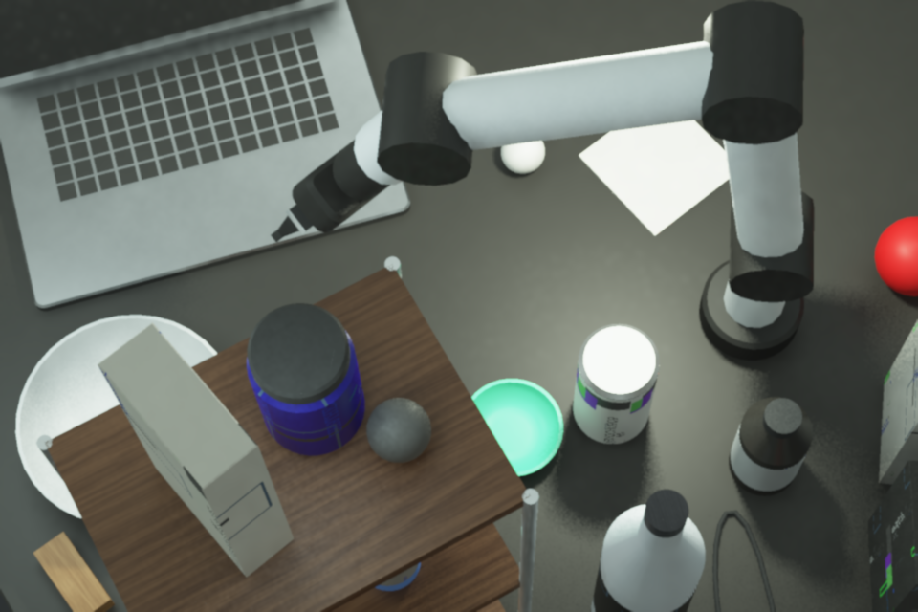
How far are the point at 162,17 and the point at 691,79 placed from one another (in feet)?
2.167

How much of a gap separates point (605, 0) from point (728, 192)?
23.1 cm

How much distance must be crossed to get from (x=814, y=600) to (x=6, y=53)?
34.50 inches

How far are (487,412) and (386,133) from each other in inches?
14.77

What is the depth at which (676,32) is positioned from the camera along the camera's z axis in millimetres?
1758

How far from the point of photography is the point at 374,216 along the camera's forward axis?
1677 mm

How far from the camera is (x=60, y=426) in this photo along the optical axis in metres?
1.602

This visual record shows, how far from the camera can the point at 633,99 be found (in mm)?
1260

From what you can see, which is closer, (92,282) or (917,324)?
(917,324)

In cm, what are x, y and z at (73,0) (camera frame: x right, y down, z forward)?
(-35.3, -27.9, 169.4)

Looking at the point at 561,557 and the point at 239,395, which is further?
the point at 561,557

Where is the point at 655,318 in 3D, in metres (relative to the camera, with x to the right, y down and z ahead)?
(0.175, 0.011, 1.646)

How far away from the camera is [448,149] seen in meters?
1.299

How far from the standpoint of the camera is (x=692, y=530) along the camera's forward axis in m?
1.363

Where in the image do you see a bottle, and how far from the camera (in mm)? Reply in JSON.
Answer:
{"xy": [770, 446], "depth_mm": 1493}

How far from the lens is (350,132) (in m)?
1.710

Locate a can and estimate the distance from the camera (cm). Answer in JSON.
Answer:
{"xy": [615, 382], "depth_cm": 149.4}

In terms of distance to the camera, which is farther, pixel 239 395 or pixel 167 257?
pixel 167 257

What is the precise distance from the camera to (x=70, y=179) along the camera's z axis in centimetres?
169.6
